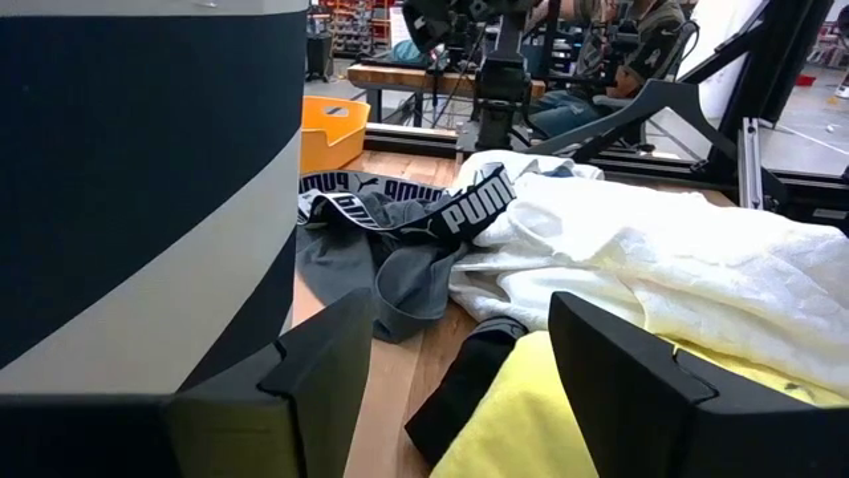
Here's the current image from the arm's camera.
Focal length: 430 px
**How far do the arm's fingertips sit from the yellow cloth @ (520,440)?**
12.4cm

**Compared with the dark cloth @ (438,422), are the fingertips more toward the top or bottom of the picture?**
top

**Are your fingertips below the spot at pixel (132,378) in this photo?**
no

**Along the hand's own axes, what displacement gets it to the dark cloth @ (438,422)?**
left: 0.4cm, then down: 13.2cm, then forward: 10.6cm

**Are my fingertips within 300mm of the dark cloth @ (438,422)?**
yes

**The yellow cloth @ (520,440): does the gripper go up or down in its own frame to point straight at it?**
down

